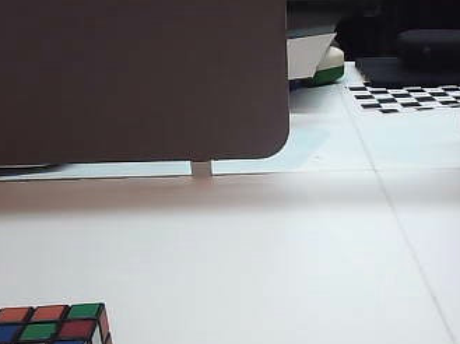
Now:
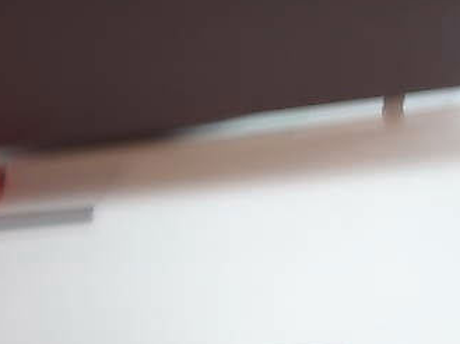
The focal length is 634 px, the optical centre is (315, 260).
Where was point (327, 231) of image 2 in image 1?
[116, 251]
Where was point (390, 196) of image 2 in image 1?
[187, 229]
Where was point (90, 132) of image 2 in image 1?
out of view
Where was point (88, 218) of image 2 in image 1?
out of view
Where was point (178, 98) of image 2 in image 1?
out of view
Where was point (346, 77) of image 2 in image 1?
[156, 130]
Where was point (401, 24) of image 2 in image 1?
[211, 84]
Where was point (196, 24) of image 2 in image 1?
[5, 54]
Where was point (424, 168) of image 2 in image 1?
[224, 212]
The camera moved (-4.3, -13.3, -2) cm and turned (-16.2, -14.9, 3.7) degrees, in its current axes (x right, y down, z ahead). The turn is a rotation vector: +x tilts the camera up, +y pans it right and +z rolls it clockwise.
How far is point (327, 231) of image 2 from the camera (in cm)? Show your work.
Match in image 1: (116, 251)
Lens distortion: small
Corrected for the turn = (116, 251) rotated by (16.2, 14.9, -3.7) degrees = (277, 78)
Disparity in y = 78 - 231 = -153 px
Pixels from centre = 78 - 260 = -182 px
Depth = (focal length × move down - pixels from centre × move ahead) / disparity = (634 × (-13.3) - (-182) × (-2)) / (-153) = (-8432.2 - 364) / (-153) = -8796.2 / (-153) = 57.5 cm
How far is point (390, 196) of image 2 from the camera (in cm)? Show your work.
Match in image 1: (187, 229)
Lens distortion: small
Corrected for the turn = (187, 229) rotated by (16.2, 14.9, -3.7) degrees = (344, 47)
Disparity in y = 47 - 196 = -149 px
Pixels from centre = 47 - 260 = -213 px
Depth = (focal length × move down - pixels from centre × move ahead) / disparity = (634 × (-13.3) - (-213) × (-2)) / (-149) = (-8432.2 - 426) / (-149) = -8858.2 / (-149) = 59.5 cm
